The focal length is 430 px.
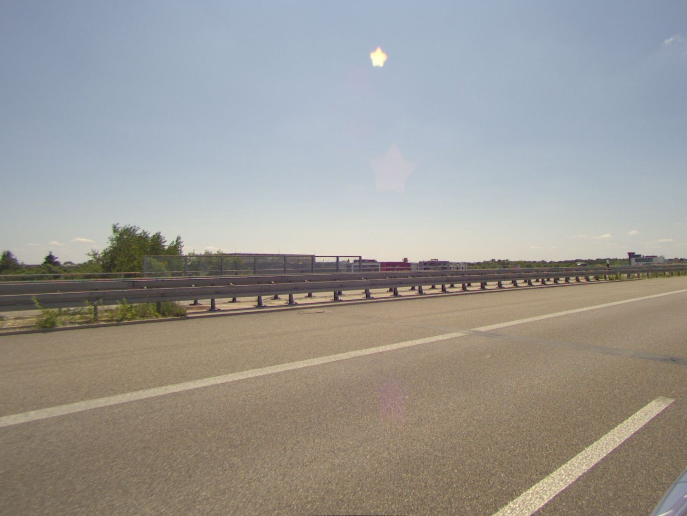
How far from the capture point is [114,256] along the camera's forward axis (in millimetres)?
71592

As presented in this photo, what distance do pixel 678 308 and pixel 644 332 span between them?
192 inches

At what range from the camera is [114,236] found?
76.9 meters

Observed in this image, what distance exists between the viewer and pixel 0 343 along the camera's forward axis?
23.6 feet

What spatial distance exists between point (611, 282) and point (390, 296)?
49.3 feet

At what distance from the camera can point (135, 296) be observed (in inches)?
393

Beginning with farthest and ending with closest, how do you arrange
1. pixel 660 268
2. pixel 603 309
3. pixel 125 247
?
pixel 125 247, pixel 660 268, pixel 603 309

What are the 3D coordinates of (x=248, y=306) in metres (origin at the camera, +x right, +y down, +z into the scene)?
(-2.53, 1.25, 11.50)

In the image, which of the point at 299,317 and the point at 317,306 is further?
the point at 317,306

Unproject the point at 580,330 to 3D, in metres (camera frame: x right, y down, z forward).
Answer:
(4.62, 1.36, 8.16)

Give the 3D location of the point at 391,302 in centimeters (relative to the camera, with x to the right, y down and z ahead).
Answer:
(148, 132, 1304)

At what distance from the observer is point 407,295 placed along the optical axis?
14528 millimetres

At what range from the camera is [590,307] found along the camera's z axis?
11640 millimetres

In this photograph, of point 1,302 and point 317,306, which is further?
point 317,306

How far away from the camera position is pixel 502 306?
476 inches

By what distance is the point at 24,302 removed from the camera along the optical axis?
8749mm

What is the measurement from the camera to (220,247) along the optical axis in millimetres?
64161

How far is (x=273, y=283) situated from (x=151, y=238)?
70.1m

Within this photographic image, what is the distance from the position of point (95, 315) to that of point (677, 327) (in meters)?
12.2

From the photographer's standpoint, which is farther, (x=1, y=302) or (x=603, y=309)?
(x=603, y=309)

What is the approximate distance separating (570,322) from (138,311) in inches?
380

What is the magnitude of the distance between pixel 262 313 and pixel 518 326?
19.8ft

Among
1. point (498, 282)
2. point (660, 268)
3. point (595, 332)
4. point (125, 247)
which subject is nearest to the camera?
point (595, 332)
